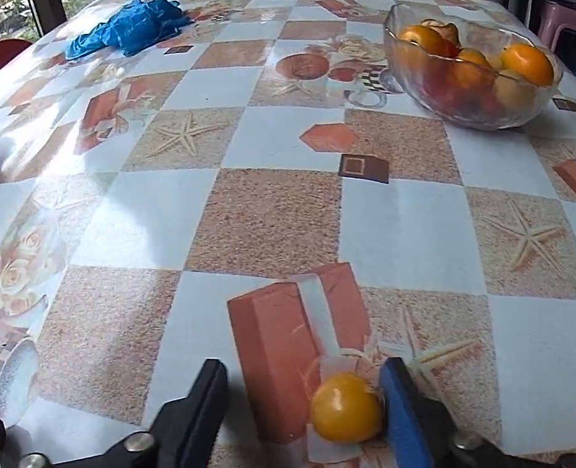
Q1. The yellow fruit at (346, 406): more than 20 centimetres from the lens or not? Answer yes or no. It may not be in the frame, in which case answer 'missing'.
A1. No

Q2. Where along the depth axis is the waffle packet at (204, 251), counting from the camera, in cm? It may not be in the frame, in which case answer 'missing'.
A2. missing

Q3. How much farther from the viewer is point (302, 41) than point (29, 256), in cm?
A3. It's 15.0 centimetres farther away.

